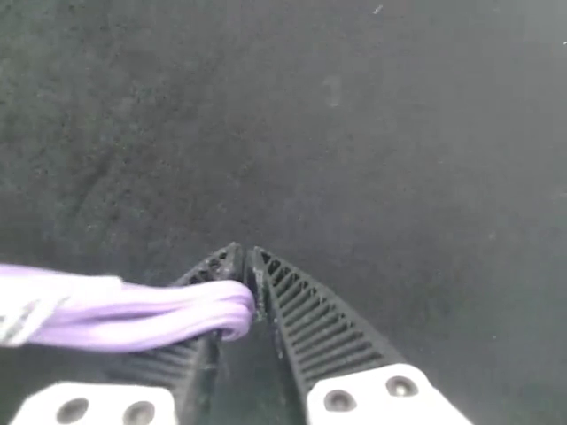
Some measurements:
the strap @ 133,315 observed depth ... 9.5 cm.
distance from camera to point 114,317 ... 9.2 cm.
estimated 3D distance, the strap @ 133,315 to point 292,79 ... 12.9 cm.
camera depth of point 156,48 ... 17.7 cm.
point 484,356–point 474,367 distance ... 0.7 cm.
